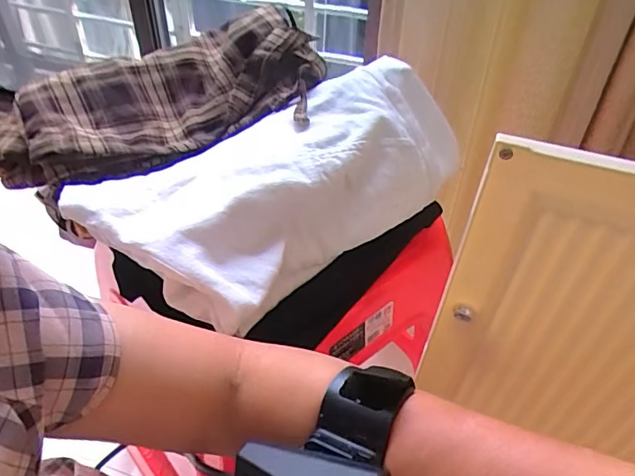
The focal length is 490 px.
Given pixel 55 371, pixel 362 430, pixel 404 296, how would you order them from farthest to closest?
pixel 404 296
pixel 362 430
pixel 55 371

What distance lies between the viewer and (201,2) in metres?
1.429

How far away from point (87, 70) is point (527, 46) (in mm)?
547

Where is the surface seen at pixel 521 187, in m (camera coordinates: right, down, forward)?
(0.097, -0.024, 0.237)

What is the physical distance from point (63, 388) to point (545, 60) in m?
0.687

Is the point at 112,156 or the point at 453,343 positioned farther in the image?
the point at 112,156

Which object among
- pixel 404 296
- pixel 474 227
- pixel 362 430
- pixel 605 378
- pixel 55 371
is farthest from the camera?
pixel 404 296

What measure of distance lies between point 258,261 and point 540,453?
19.9 centimetres

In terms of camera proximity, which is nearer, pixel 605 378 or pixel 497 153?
pixel 497 153

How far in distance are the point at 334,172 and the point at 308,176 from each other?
19mm

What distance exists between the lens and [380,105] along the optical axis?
40.1cm

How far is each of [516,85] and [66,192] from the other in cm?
58.5

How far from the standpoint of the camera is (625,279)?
0.250 m

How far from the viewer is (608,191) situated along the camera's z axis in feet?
0.736

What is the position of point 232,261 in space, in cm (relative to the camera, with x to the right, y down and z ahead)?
(-5.5, 1.5, 32.2)

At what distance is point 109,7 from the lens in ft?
5.001

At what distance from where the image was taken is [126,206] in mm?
331

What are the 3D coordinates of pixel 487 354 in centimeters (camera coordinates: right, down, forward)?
(10.9, 7.4, 31.6)

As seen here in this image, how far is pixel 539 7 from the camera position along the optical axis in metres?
0.636

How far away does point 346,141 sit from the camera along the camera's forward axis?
0.378 meters

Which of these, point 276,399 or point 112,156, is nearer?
point 276,399

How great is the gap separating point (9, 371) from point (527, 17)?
27.21 inches

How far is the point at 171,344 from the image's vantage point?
24.6 cm
